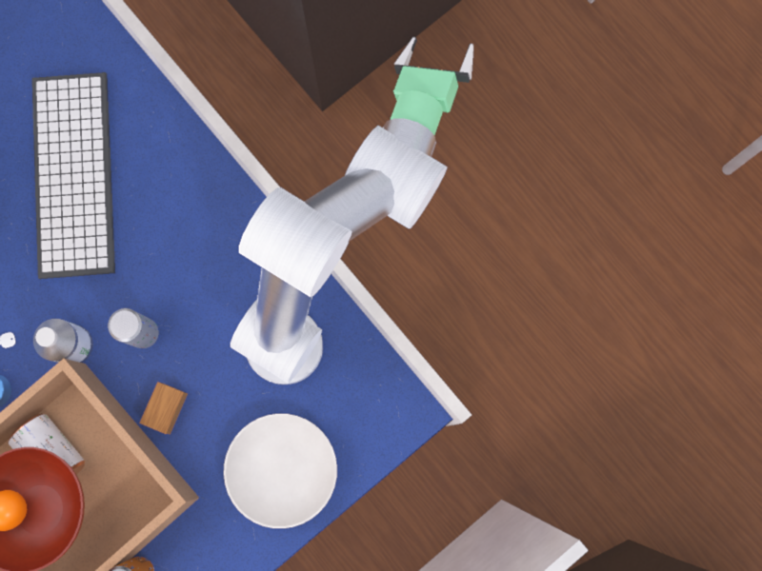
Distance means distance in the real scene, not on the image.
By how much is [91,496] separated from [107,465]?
5.5cm

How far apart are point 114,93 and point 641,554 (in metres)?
1.542

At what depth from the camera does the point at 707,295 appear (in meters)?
2.724

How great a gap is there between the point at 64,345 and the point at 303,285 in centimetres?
56.1

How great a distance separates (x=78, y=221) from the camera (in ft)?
5.870

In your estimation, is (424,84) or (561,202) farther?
(561,202)

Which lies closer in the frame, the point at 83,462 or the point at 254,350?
the point at 254,350

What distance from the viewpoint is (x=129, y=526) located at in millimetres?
1728

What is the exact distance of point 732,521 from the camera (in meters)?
2.640

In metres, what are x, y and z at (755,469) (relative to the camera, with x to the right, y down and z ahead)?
(0.956, 0.470, 2.659)

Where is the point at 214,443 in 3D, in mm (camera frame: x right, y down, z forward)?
(-279, 266, 1750)

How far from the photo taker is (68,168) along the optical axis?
1.803 meters

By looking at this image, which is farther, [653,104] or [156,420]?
[653,104]

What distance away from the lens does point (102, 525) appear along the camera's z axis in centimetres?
172.8

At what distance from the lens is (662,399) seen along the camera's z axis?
2685 mm

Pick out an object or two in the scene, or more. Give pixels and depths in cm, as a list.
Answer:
- can (132, 328): 164.4 cm
- keyboard (72, 176): 180.1 cm

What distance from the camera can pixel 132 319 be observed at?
164.6 cm

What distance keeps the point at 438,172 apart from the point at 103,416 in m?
0.681
